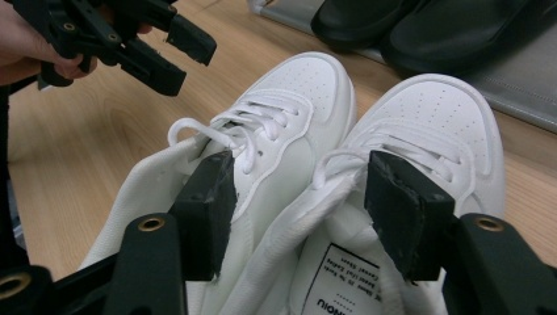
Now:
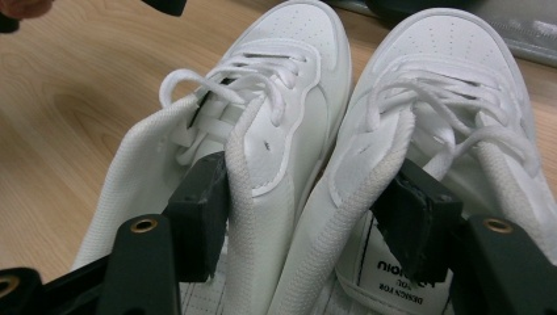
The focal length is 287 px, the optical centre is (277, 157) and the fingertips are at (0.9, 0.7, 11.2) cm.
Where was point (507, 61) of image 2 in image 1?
[488, 133]
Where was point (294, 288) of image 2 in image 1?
[240, 295]
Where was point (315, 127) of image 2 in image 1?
[293, 174]
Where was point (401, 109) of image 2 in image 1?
[349, 173]
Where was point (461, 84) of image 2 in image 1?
[423, 154]
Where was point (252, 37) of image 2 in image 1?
[263, 85]
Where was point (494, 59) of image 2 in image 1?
[473, 131]
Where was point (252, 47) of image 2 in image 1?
[257, 97]
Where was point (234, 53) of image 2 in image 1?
[242, 99]
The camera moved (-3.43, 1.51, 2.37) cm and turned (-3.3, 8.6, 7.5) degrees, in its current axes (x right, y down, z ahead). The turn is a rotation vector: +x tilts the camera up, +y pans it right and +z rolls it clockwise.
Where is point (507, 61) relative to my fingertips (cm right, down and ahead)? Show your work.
Same point in image 1: (488, 133)
Lens distortion: small
Without the rotation = (488, 133) rotated by (3.3, -8.6, -7.5) degrees = (424, 97)
Disparity in x = 424 − 507 = -83 px
Pixels from centre = 424 − 277 = 147 px
Depth = (focal length × move right − pixels from centre × move ahead) ÷ disparity = (287 × (-3.43) − 147 × 2.37) ÷ (-83) = (-984.41 − 348.39) ÷ (-83) = -1332.8 ÷ (-83) = 16.1 cm
Right of the camera ≈ 13.1 cm
Down from the camera ≈ -5.4 cm
From the fingertips = (right, down, depth) − fingertips = (13.1, -5.4, 16.1) − (0.9, 0.7, 11.2) = (12.2, -6.1, 4.9) cm
Would closing now pinch that exact spot? no
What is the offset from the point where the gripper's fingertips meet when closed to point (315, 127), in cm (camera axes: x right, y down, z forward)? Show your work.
Same point in image 1: (293, 174)
Lens distortion: small
Without the rotation = (293, 174) rotated by (3.3, -8.6, -7.5) degrees = (251, 158)
Disparity in x = 251 − 315 = -64 px
Pixels from centre = 251 − 277 = -26 px
Depth = (focal length × move right − pixels from centre × move ahead) ÷ disparity = (287 × (-3.43) − (-26) × 2.37) ÷ (-64) = (-984.41 − (-61.62)) ÷ (-64) = -922.79 ÷ (-64) = 14.4 cm
Right of the camera = (x − centre x) × depth ÷ focal length = (315 − 277) × 14.4 ÷ 287 = 1.9 cm
Down from the camera = (y − centre y) × depth ÷ focal length = (127 − 157) × 14.4 ÷ 287 = -1.5 cm
From the fingertips = (right, down, depth) − fingertips = (1.9, -1.5, 14.4) − (0.9, 0.7, 11.2) = (1.0, -2.2, 3.2) cm
Would closing now pinch that exact spot? no
